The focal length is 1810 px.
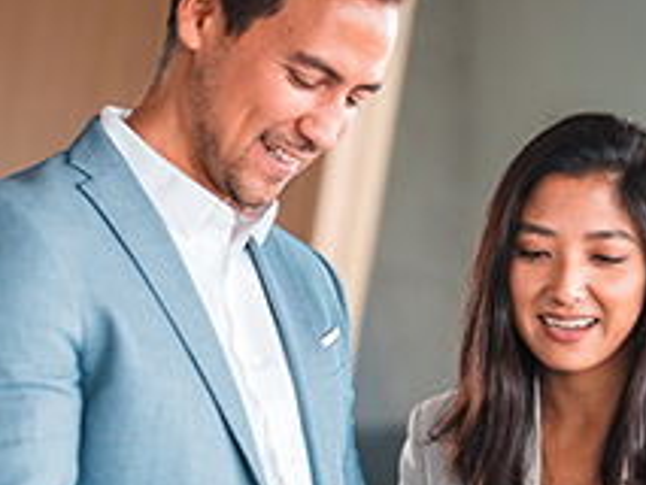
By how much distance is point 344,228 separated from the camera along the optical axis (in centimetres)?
219

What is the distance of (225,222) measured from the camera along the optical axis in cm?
191

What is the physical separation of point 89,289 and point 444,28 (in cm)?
65

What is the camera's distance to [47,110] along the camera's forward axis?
2315mm

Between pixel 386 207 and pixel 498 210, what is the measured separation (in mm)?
148

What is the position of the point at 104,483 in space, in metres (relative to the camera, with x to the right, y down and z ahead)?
(-0.21, 0.23, 1.79)

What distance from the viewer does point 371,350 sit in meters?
2.18

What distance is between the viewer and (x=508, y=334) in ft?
6.93

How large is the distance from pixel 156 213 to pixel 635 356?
59cm

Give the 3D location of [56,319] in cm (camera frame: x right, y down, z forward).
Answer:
(-25, 7, 175)

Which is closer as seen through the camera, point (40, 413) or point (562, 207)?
point (40, 413)

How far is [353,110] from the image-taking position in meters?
2.06

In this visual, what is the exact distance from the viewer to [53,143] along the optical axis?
2.23m

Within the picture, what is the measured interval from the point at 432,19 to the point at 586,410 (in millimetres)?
518

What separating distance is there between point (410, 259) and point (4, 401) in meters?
0.62

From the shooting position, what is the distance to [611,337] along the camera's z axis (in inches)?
81.3

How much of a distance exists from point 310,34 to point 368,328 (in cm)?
41

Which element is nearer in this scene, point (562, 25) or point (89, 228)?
point (89, 228)

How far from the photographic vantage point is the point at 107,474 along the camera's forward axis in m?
1.79

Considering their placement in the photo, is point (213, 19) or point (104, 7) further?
point (104, 7)

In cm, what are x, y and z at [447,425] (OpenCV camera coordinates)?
(15, 22, 214)
